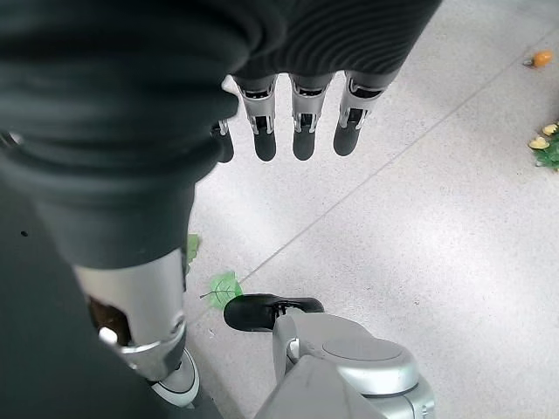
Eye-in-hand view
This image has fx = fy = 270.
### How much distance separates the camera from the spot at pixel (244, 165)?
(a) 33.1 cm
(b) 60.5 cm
b

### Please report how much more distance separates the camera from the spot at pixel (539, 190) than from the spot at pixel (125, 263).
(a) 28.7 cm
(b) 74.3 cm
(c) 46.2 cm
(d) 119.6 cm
c

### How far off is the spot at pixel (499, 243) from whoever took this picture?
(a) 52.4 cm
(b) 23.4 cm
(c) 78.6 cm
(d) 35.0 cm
a

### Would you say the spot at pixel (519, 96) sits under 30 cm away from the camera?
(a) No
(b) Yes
a

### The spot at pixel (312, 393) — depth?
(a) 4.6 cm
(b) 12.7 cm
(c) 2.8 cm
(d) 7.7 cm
b

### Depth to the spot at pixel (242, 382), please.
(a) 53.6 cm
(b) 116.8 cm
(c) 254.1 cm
a

